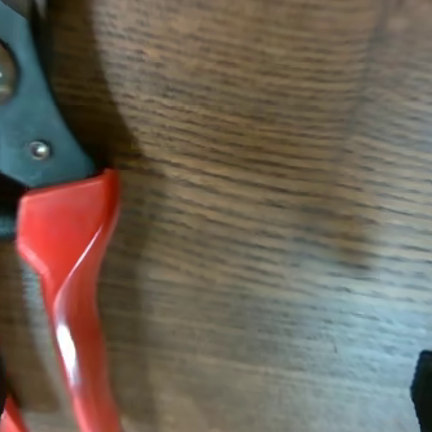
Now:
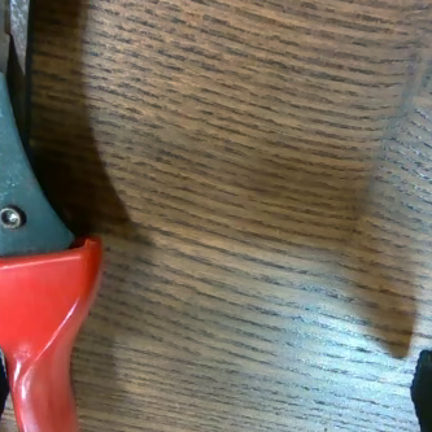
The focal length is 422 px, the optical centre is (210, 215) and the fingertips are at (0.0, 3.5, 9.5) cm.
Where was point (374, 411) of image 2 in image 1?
[378, 327]
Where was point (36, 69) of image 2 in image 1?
[54, 21]
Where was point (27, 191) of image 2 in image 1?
[53, 125]
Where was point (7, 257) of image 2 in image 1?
[37, 188]
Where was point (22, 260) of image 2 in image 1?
[51, 188]
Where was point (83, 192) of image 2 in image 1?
[100, 132]
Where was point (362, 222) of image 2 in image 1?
[351, 142]
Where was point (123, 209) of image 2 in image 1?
[137, 145]
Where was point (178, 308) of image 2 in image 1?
[192, 238]
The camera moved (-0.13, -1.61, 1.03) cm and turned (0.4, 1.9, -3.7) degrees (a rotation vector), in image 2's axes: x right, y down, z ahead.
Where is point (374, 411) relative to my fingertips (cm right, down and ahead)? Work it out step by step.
Match in image 1: (378, 327)
Lens distortion: small
With the camera's turn undone = (378, 327) rotated by (-0.4, -1.9, 3.7) degrees = (355, 339)
Shift in y = 339 - 411 = -72 px
Pixels from centre = 339 - 215 = 124 px
Depth = (focal length * move down - pixels from centre * move ahead) / shift = (422 * (-1.61) - 124 * 1.03) / (-72) = (-679.42 - 127.72) / (-72) = -807.14 / (-72) = 11.2 cm
Right of the camera = (x - centre x) * depth / focal length = (374 - 210) * 11.2 / 422 = 4.4 cm
Down from the camera = (y - centre y) * depth / focal length = (411 - 215) * 11.2 / 422 = 5.2 cm
From the fingertips = (right, down, depth) - fingertips = (4.4, 5.2, 11.2) - (0.0, 3.5, 9.5) = (4.4, 1.7, 1.7) cm
If I closed now, would that point be between the fingertips? no
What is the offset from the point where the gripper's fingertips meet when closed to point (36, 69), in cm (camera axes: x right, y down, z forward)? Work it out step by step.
Match in image 1: (54, 21)
Lens distortion: small
With the camera's turn undone = (54, 21) rotated by (-0.4, -1.9, 3.7) degrees = (51, 12)
Shift in y = 12 - 69 = -57 px
Pixels from centre = 12 - 215 = -203 px
Depth = (focal length * move down - pixels from centre * move ahead) / shift = (422 * (-1.61) - (-203) * 1.03) / (-57) = (-679.42 - (-209.09)) / (-57) = -470.33 / (-57) = 8.3 cm
Right of the camera = (x - centre x) * depth / focal length = (36 - 210) * 8.3 / 422 = -3.4 cm
Down from the camera = (y - centre y) * depth / focal length = (69 - 215) * 8.3 / 422 = -2.9 cm
From the fingertips = (right, down, depth) - fingertips = (-3.4, -2.9, 8.3) - (0.0, 3.5, 9.5) = (-3.4, -6.4, -1.2) cm
If I closed now, would that point be between the fingertips? no
